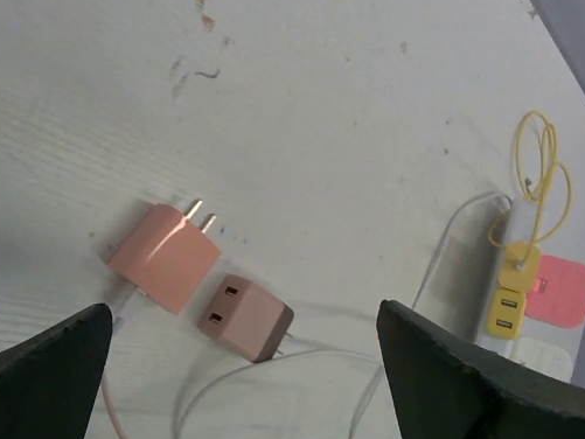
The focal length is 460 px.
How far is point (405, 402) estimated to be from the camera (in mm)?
120

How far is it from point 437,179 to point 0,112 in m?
0.347

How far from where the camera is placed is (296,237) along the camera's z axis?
1.035 ft

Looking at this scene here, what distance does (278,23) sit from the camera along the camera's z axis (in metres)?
0.285

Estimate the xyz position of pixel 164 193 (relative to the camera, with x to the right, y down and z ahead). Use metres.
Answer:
(-0.071, -0.014, 0.247)

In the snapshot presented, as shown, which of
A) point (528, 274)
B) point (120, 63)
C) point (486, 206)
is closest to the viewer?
point (120, 63)

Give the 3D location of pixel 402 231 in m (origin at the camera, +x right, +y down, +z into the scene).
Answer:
(0.094, 0.011, 0.396)

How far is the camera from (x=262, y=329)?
270 mm

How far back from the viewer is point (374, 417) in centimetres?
40.2

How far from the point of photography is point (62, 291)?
21.7 cm

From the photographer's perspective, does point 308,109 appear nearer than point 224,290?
No

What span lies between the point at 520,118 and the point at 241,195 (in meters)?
0.385

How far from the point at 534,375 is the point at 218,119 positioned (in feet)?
0.712

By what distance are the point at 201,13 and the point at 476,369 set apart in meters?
0.232

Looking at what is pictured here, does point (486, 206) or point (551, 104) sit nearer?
point (486, 206)

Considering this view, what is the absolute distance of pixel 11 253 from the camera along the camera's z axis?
7.88 inches

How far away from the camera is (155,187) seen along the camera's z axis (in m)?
0.243

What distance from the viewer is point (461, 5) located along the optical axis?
0.418m

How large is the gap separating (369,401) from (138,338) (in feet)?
0.761

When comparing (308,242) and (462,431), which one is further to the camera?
(308,242)

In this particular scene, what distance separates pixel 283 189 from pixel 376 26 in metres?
0.149

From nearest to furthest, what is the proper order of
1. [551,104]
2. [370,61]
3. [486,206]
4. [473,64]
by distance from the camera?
[370,61] → [473,64] → [486,206] → [551,104]

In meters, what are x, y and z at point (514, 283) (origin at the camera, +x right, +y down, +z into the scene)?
(0.192, 0.055, 0.400)
